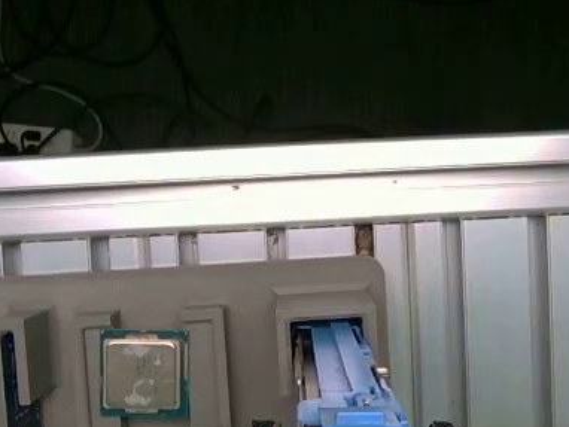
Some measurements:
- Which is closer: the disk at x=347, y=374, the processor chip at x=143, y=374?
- It looks like the disk is nearer.
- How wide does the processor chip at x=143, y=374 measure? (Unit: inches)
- About 1.4 in, judging by the image.
